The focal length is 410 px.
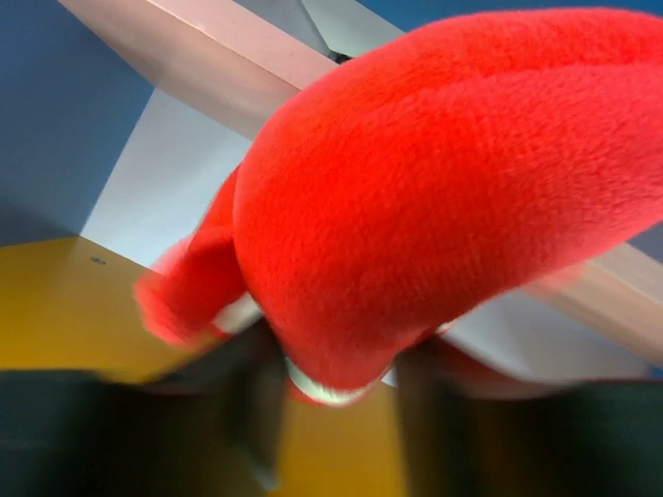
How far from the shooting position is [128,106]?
27.1cm

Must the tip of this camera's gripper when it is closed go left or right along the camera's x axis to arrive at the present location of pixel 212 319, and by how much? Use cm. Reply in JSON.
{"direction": "left", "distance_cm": 3.6}

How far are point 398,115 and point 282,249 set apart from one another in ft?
0.122

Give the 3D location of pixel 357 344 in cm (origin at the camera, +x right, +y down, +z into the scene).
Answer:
(0.5, 2.4, 10.0)

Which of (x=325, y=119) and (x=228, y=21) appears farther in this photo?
(x=228, y=21)

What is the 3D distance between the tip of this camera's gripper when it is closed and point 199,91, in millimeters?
135

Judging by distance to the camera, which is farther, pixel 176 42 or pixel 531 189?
pixel 176 42

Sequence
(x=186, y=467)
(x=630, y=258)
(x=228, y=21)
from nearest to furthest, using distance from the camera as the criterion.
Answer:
(x=186, y=467) < (x=228, y=21) < (x=630, y=258)

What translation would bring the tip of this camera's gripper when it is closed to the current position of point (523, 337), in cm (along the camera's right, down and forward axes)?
(19.4, 7.2, 26.9)

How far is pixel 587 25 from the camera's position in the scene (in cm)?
7.3

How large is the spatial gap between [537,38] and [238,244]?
7.4 centimetres

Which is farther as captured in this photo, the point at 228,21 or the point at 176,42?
the point at 176,42

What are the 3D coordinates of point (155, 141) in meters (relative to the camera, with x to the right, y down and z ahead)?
(-0.146, -0.087, 0.325)

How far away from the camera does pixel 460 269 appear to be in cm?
8.5

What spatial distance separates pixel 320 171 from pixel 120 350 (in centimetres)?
15.0

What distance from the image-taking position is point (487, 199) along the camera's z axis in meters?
0.079

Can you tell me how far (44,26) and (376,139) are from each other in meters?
0.173

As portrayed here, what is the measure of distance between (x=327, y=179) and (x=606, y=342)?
416 millimetres

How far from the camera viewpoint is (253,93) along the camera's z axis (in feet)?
0.483

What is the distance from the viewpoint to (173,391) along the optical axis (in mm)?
58

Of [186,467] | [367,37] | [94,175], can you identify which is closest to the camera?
[186,467]

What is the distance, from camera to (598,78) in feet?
0.234

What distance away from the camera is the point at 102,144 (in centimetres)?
26.1

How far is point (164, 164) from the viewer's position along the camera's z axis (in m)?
0.346

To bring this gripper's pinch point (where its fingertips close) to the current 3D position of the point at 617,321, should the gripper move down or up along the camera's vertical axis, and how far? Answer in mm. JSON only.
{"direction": "down", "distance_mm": 22}

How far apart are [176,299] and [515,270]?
0.285ft

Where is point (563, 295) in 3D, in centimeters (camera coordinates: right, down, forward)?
(13.6, 2.8, 24.2)
